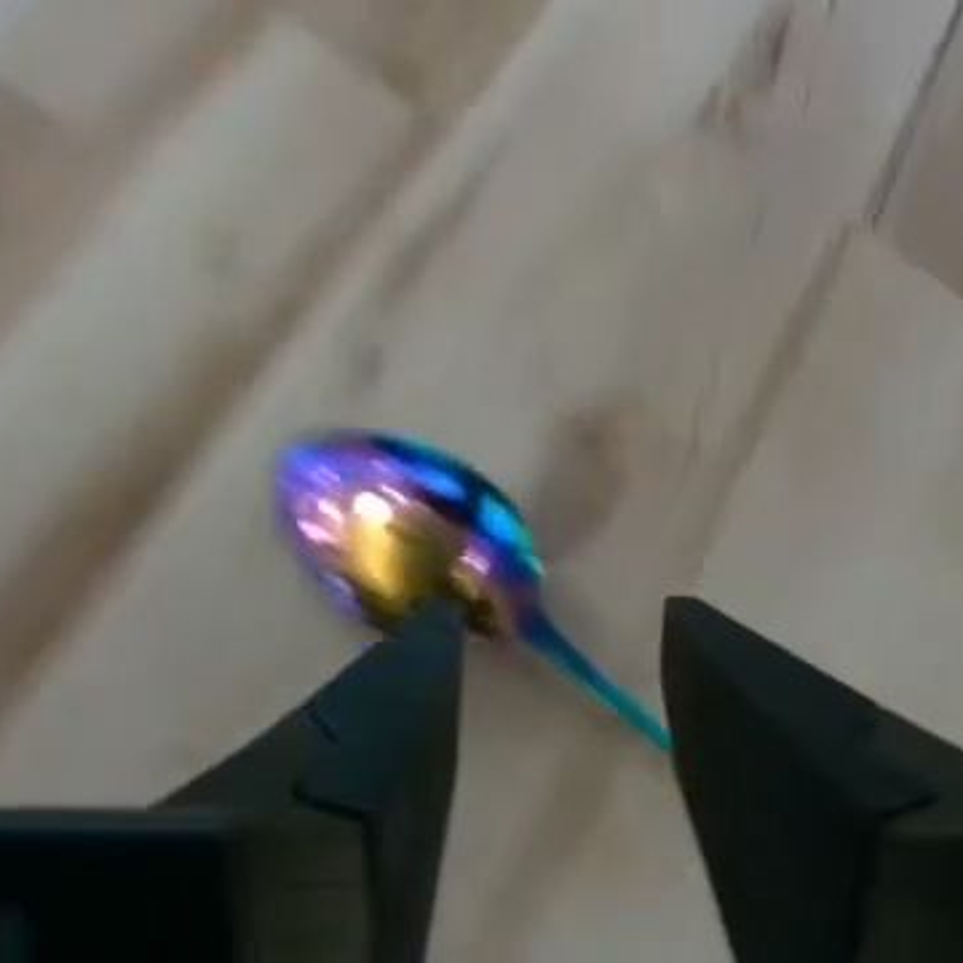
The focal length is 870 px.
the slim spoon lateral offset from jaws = 26 millimetres to the left
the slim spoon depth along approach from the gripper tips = 44 millimetres
